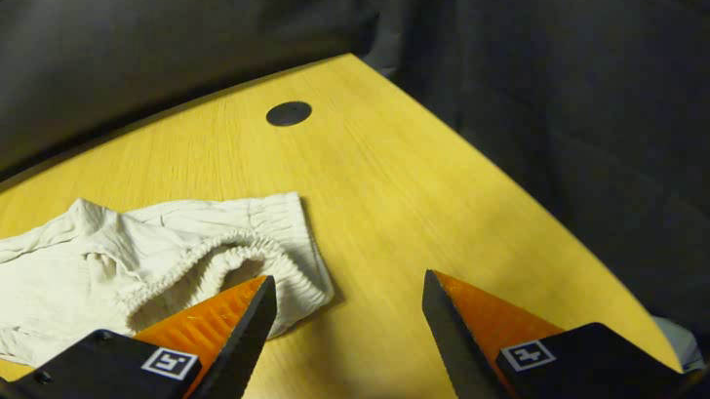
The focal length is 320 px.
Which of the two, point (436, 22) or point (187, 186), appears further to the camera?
point (436, 22)

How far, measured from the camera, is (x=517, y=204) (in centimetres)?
25.5

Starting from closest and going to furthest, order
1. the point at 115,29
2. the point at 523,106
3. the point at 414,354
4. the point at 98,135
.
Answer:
the point at 414,354 → the point at 115,29 → the point at 98,135 → the point at 523,106

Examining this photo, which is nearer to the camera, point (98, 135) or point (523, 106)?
point (98, 135)

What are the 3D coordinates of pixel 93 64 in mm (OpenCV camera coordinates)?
(-330, -171, 251)

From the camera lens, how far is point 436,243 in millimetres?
235

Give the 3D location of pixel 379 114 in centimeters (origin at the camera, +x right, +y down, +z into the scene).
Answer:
(3.0, -11.2, 35.2)

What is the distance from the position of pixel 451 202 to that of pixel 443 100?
1.314ft

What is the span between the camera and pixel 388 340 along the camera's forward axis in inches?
7.28

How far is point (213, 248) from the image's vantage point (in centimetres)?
17.9

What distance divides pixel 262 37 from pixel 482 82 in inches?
16.18

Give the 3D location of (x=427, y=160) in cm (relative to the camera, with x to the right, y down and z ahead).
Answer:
(7.1, -4.2, 29.8)

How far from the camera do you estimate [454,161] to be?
0.965ft

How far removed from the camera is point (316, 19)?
1.218 ft

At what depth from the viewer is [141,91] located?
1.056 ft

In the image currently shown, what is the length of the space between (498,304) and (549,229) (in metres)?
0.163

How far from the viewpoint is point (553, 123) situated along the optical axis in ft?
1.560

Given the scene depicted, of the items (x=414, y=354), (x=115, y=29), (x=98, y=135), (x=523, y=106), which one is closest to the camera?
(x=414, y=354)

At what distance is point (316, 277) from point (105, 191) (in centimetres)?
28.1

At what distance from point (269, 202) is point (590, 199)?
0.574 m

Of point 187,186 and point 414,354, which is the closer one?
point 414,354

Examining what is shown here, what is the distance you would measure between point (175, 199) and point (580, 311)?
1.234ft

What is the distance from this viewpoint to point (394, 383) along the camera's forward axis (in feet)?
0.536
